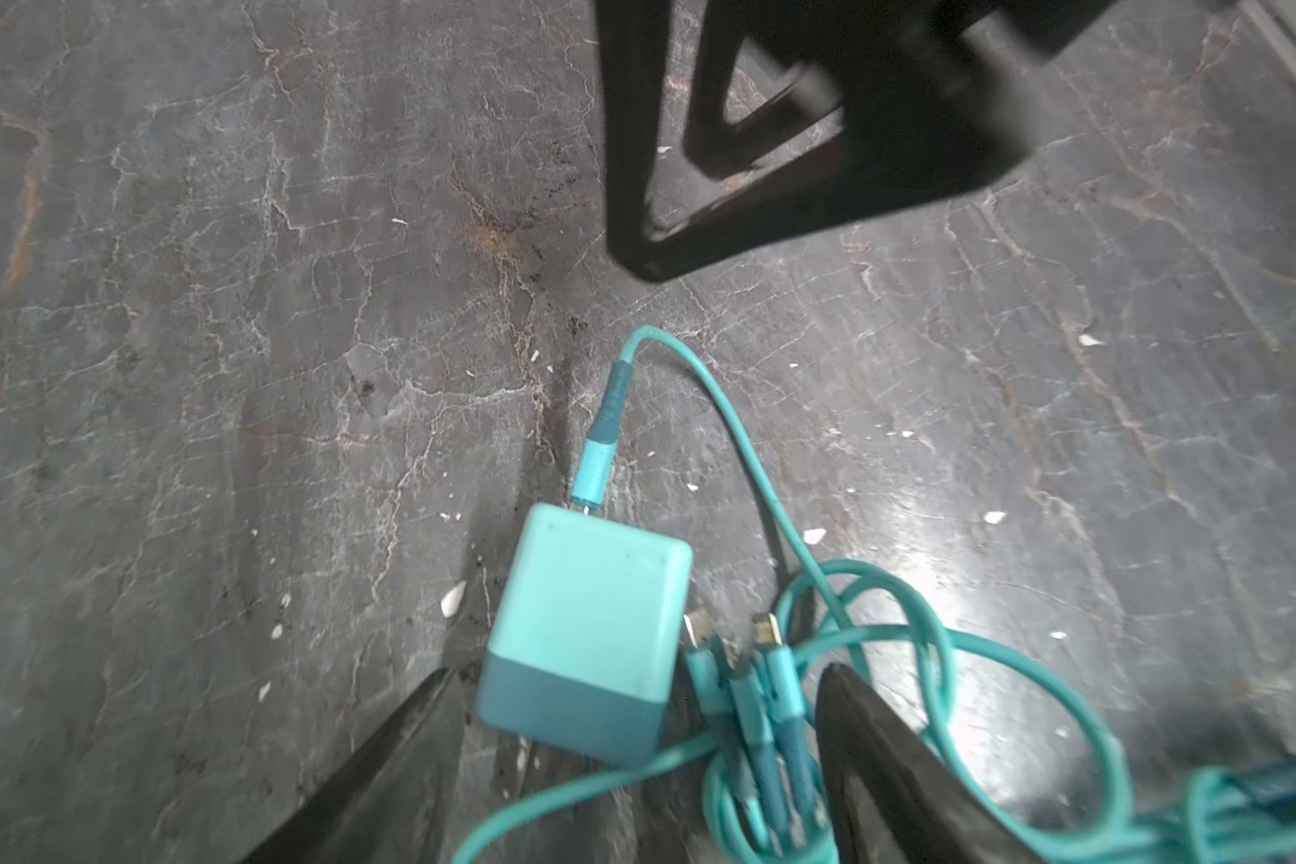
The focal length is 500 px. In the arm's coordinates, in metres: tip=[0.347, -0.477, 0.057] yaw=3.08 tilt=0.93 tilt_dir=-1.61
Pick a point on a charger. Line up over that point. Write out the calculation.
Charger: pixel (583, 637)
Spot straight below the gripper: (638, 702)
Gap right in the image ≈ -0.012 m
Gap up in the image ≈ 0.012 m
Image right, in the arm's axes = (cos(yaw), sin(yaw)) = (cos(3.08), sin(3.08)) = (-0.998, 0.062)
Image up, in the arm's axes = (-sin(yaw), cos(yaw)) = (-0.062, -0.998)
Move = gap right · image right + gap up · image up = -0.012 · (-0.998, 0.062) + 0.012 · (-0.062, -0.998) = (0.011, -0.013) m
Goal = tip + move = (0.347, -0.477) + (0.011, -0.013) = (0.358, -0.490) m
Distance to move = √(0.011² + (-0.013)²) = 0.017 m
Lined up before moving (within 0.02 m)? 0.017 < 0.02, so yes
